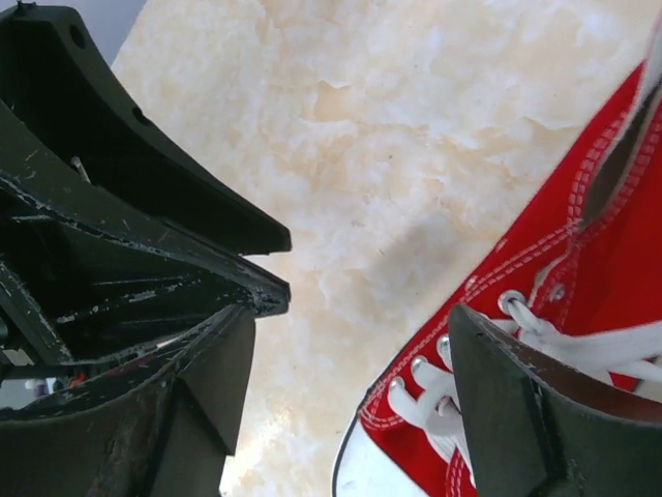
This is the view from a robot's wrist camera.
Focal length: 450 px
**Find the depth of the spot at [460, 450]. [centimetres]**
Looks like 17.3 cm.

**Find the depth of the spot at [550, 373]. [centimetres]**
Looks like 8.6 cm.

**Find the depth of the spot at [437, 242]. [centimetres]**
Looks like 24.0 cm.

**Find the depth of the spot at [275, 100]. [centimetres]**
Looks like 34.2 cm.

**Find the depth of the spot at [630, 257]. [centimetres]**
Looks like 15.6 cm.

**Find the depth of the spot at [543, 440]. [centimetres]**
Looks like 7.3 cm.

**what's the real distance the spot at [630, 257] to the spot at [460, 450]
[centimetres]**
Estimated: 9.8 cm.

